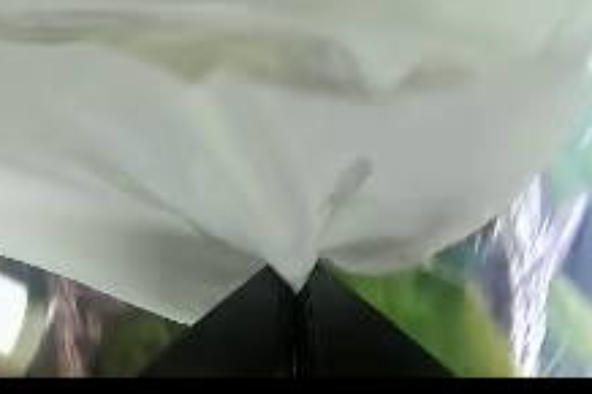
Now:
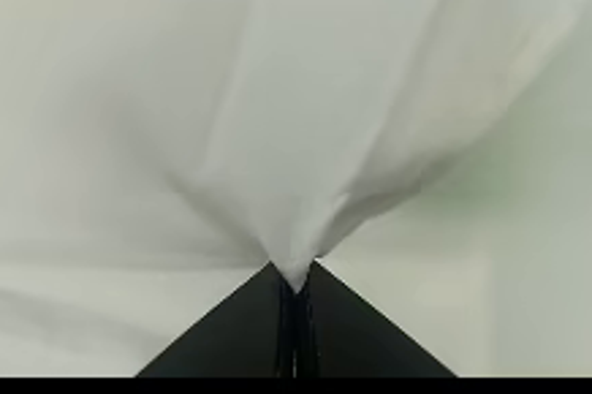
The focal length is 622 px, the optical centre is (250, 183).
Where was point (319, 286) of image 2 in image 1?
on the gripper
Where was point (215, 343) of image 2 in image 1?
on the gripper
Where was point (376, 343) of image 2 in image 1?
on the gripper
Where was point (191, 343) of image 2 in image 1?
on the gripper
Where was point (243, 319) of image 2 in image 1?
on the gripper
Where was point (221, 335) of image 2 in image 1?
on the gripper
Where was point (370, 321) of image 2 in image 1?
on the gripper
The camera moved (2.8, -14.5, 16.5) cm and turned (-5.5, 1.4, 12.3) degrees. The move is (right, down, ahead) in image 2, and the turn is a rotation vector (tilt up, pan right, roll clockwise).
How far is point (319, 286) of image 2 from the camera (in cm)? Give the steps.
Same point in image 1: it moves with the camera, so can't triangulate
Depth ≈ 14.4 cm
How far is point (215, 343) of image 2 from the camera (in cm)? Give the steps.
Same point in image 1: it moves with the camera, so can't triangulate
Depth ≈ 11.2 cm
